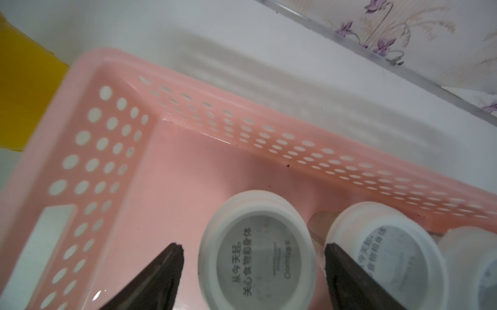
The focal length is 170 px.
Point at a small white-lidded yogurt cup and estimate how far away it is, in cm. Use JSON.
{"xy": [256, 254], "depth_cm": 9.7}
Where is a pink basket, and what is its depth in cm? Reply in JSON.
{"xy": [147, 145], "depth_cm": 17.4}
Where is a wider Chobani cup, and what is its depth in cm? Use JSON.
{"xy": [387, 243], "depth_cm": 10.8}
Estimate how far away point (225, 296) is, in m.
0.092
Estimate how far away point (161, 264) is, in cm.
8.2
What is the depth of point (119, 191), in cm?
15.6
